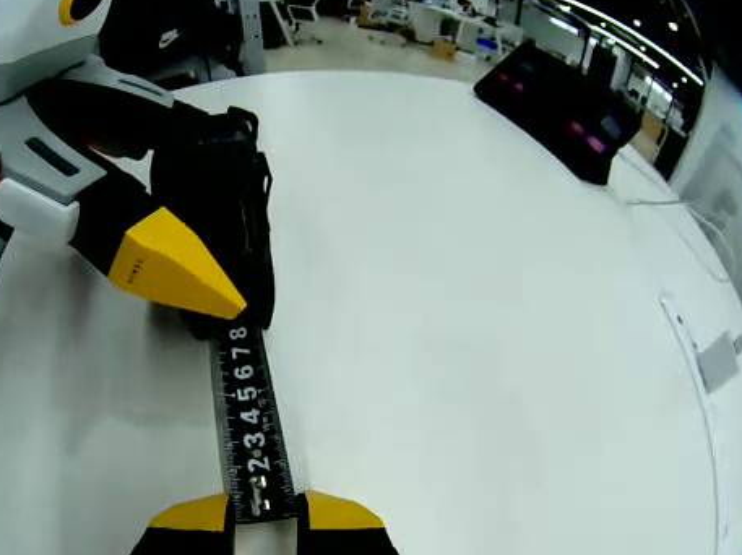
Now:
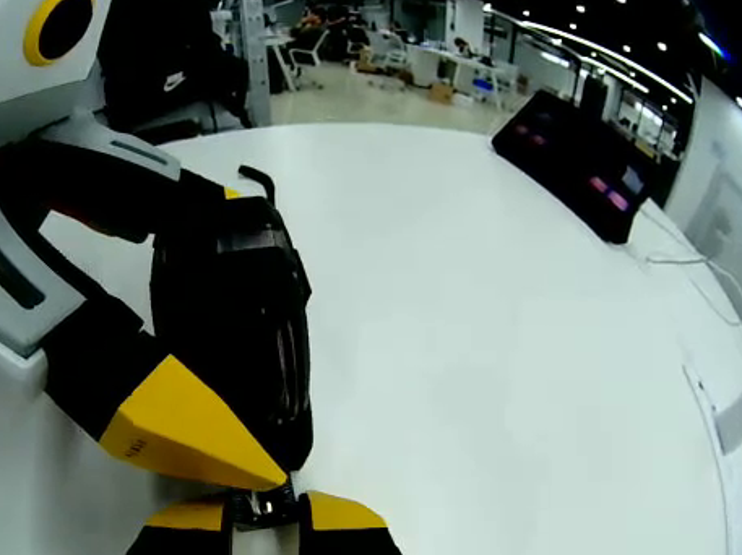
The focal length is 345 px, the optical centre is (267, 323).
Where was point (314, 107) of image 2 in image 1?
[312, 61]
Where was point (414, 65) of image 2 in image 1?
[416, 22]
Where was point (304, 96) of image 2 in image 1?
[302, 51]
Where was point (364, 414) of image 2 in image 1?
[332, 298]
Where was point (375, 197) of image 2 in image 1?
[354, 131]
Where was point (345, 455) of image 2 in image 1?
[314, 329]
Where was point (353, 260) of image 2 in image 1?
[328, 180]
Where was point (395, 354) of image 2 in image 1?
[361, 252]
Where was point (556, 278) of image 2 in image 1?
[524, 204]
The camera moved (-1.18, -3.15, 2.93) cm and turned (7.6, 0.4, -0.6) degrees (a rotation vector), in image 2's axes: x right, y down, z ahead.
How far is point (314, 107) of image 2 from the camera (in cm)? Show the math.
In image 1: (312, 61)
Lens distortion: too large to triangulate
Estimated depth ≈ 243.8 cm
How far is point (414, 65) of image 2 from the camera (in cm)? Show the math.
In image 1: (416, 22)
Lens distortion: too large to triangulate
Estimated depth ≈ 283.2 cm
